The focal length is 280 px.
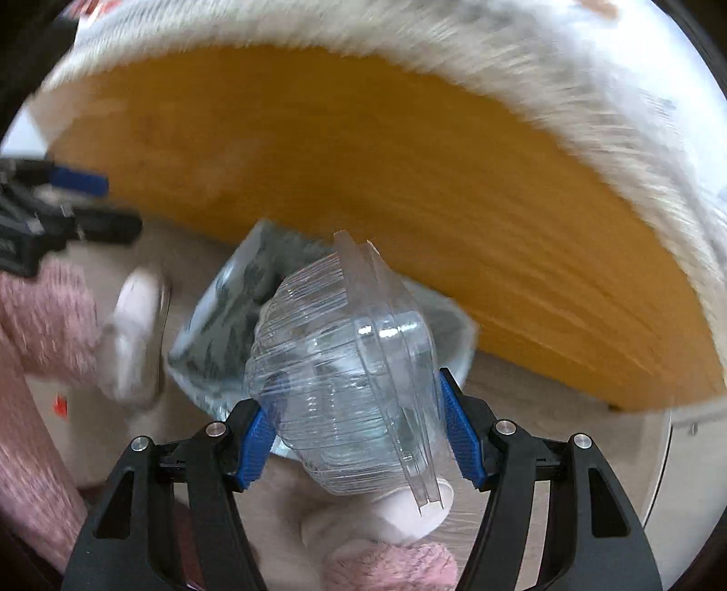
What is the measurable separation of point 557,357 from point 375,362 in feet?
1.11

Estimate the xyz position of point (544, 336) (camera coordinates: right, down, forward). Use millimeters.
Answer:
(207, 39, 267)

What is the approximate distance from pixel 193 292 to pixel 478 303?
476 millimetres

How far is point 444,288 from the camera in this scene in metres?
0.27

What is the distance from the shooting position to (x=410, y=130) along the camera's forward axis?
13.2 centimetres

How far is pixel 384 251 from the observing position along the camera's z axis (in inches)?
9.85

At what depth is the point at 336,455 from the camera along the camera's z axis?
0.10m

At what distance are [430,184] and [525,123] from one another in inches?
2.99

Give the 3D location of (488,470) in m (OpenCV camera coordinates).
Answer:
(0.035, 0.046, 0.061)

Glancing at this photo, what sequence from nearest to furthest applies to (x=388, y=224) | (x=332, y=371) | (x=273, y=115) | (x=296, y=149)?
(x=332, y=371) < (x=273, y=115) < (x=296, y=149) < (x=388, y=224)

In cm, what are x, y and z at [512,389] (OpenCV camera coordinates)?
(28.6, 16.7, 45.8)

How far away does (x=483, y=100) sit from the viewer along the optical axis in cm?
9.8

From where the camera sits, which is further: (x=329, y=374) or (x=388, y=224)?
(x=388, y=224)

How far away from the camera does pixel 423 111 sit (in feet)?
0.39

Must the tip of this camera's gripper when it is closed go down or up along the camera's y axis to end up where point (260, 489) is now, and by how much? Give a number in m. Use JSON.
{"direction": "down", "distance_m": 0.267}

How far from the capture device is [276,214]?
0.26 m

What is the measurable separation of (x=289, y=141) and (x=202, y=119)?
0.09 metres

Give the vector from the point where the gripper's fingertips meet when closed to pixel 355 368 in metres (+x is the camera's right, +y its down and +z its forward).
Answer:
(-0.003, -0.016, -0.043)

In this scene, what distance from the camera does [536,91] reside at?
0.08 m

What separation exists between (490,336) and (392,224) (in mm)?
205

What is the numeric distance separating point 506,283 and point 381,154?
0.490ft

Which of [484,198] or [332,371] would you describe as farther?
[484,198]

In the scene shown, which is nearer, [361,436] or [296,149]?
[361,436]

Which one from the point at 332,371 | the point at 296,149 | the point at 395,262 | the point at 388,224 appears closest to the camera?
the point at 332,371

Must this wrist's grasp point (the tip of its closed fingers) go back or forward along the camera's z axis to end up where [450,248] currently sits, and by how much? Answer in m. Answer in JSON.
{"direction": "forward", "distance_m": 0.082}

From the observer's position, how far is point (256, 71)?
0.12m

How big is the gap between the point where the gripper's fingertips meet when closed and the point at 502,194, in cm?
13.2
